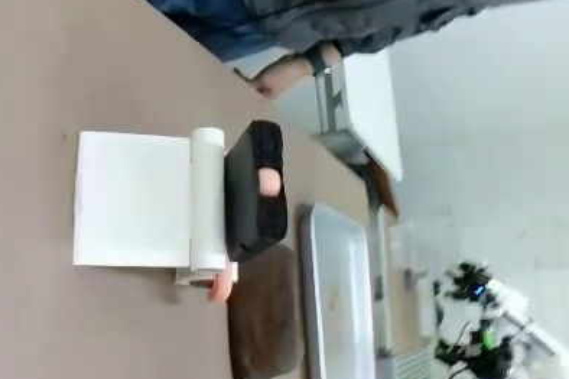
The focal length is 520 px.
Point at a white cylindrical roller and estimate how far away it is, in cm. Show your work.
Pixel: (208, 237)
Opposite edges: (207, 128), (207, 269)
Size in pixels = 269 - 128 = 141 px
Real size: about 10.8 cm
Depth = focal length * real size / size in pixels = 520 * 10.8 / 141 = 39.8 cm
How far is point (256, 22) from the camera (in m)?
0.650
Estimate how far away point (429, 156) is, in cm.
398.6
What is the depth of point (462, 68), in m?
3.042
